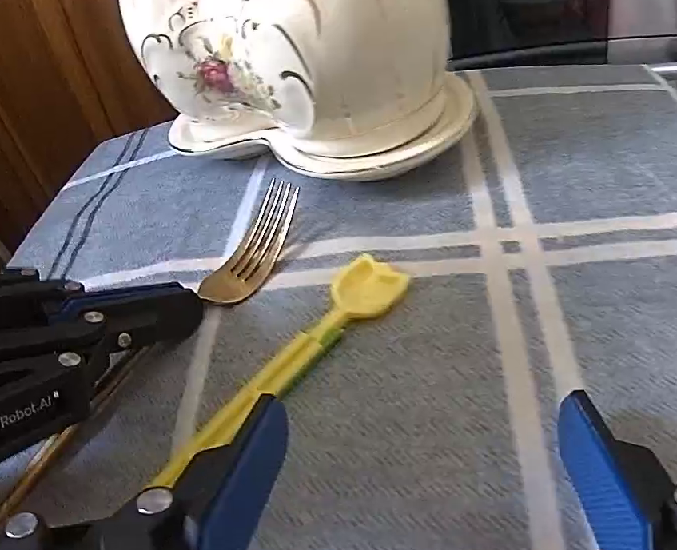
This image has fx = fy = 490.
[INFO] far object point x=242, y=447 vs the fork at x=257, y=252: fork at x=257, y=252
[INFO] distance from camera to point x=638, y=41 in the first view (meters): 0.457
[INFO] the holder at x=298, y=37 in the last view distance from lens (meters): 0.163
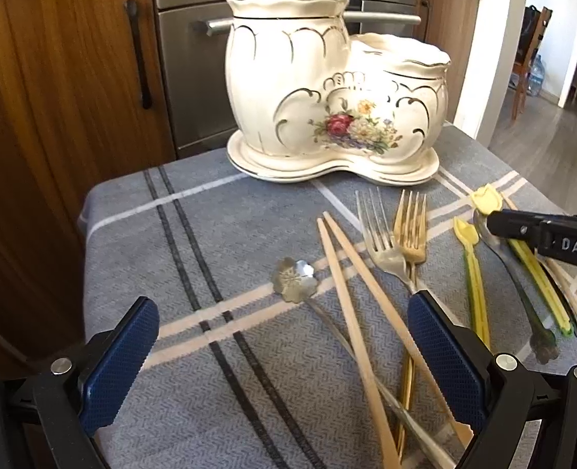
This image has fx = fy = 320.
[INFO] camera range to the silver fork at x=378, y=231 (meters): 0.228
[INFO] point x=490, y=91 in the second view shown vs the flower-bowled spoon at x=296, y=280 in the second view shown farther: point x=490, y=91 in the second view shown
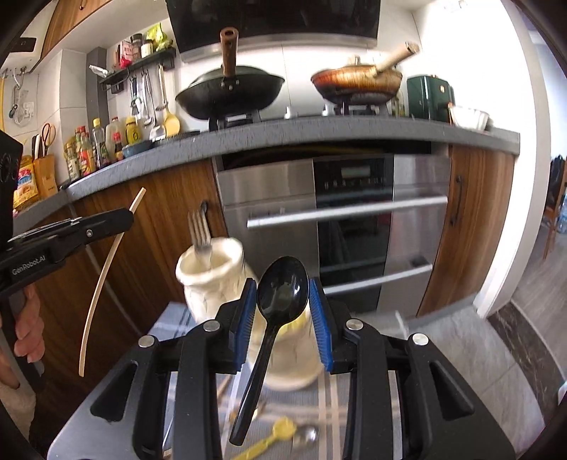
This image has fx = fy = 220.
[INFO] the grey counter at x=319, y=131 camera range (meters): 0.371
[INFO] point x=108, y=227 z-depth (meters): 0.121
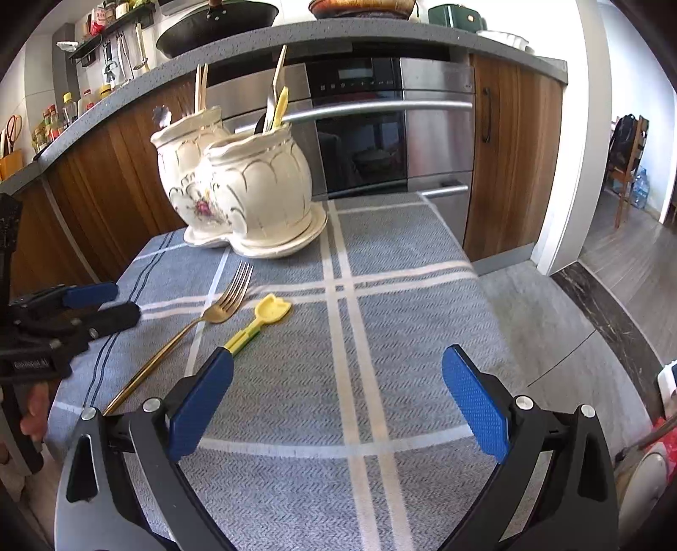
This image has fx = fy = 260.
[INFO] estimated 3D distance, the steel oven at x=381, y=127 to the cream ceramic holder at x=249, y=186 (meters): 0.408
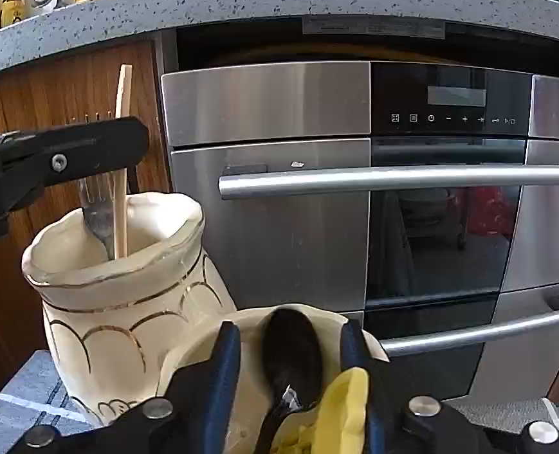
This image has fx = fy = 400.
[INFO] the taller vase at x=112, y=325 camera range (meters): 0.133
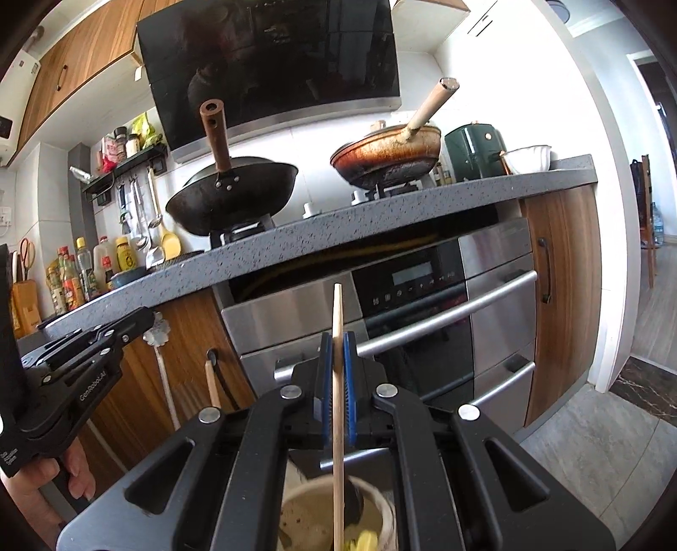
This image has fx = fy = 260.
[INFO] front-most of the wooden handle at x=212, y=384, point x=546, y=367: wooden handle at x=212, y=384
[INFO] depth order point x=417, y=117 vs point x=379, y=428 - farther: point x=417, y=117
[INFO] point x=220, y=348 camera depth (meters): 0.360
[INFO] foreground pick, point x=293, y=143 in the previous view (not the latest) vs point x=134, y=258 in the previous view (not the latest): point x=134, y=258 in the previous view (not the latest)
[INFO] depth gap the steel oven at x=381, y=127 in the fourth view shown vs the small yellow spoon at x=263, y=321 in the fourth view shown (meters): 0.284
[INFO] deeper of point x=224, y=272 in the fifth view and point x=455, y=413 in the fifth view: point x=224, y=272 in the fifth view
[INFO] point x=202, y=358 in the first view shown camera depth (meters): 0.181
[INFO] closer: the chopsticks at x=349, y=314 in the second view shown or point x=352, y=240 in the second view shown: chopsticks at x=349, y=314 in the second view shown
